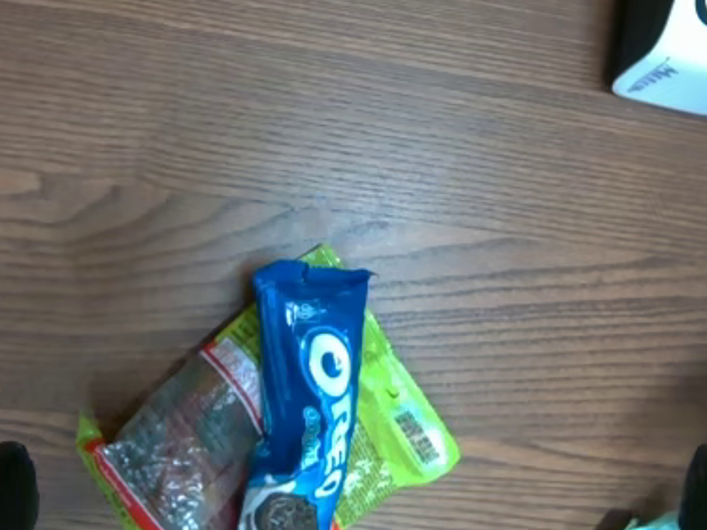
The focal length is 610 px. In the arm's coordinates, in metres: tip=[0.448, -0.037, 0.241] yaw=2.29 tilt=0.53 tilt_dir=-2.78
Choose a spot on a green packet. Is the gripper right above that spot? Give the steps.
Green packet: pixel (168, 470)
Where the gripper would land: (263, 347)
Offset right in the image: about -0.043 m
Offset up in the image: about -0.060 m
Image right, in the arm's axes = (cos(yaw), sin(yaw)) = (cos(2.29), sin(2.29)) = (-0.659, 0.752)
Image up, in the arm's axes = (-sin(yaw), cos(yaw)) = (-0.752, -0.659)
Move = offset right * image right + offset up * image up = -0.043 * (-0.659, 0.752) + (-0.060) * (-0.752, -0.659) = (0.073, 0.007) m
New position = tip + move = (0.448, -0.037) + (0.073, 0.007) = (0.521, -0.030) m
Length of the move = sqrt(0.073^2 + 0.007^2) = 0.073 m
Lined up (within 0.02 m)? 0.073 >= 0.02, so no
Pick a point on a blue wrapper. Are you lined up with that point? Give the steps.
Blue wrapper: pixel (312, 298)
Where the gripper would land: (263, 347)
Offset right in the image: about 0.022 m
Offset up in the image: about 0.023 m
Image right, in the arm's axes = (cos(yaw), sin(yaw)) = (cos(2.29), sin(2.29)) = (-0.659, 0.752)
Image up, in the arm's axes = (-sin(yaw), cos(yaw)) = (-0.752, -0.659)
Move = offset right * image right + offset up * image up = 0.022 * (-0.659, 0.752) + 0.023 * (-0.752, -0.659) = (-0.032, 0.001) m
New position = tip + move = (0.448, -0.037) + (-0.032, 0.001) = (0.416, -0.036) m
Length of the move = sqrt((-0.032)^2 + 0.001^2) = 0.032 m
Lined up (within 0.02 m)? 0.032 >= 0.02, so no
